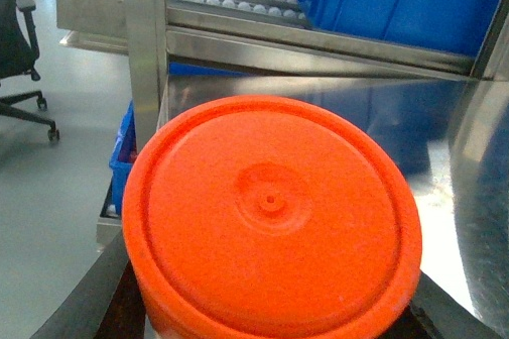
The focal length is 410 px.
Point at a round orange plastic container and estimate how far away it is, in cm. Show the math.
Location: (271, 224)
Opposite edges: (124, 233), (420, 233)
Size in pixels = 420 − 124 = 296 px
Real size ≈ 4.8 cm
Depth = focal length × real size / size in pixels = 410 × 4.8 / 296 = 6.6 cm
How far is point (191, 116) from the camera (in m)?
0.073
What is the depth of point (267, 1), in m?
1.046
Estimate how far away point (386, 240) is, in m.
0.065
